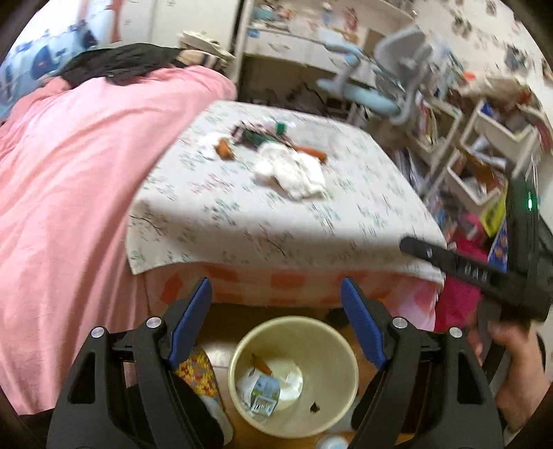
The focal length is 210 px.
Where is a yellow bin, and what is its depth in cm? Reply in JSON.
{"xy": [302, 350], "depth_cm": 42.9}
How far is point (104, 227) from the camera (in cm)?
17.3
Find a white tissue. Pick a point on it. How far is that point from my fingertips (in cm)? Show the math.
Where the fingertips would meet: pixel (274, 280), depth ≈ 13.1 cm
White tissue: pixel (298, 172), depth ≈ 27.8 cm
Forward = object depth − fingertip depth = 27.8 − 13.1 = 14.7 cm
Right of the fingertips ≈ 3.1 cm
Down from the fingertips ≈ -10.5 cm
Distance = √(forward² + right² + down²) = √(14.7² + 3.1² + (-10.5)²) = 18.3 cm
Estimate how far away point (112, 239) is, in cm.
18.5
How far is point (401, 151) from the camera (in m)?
1.018
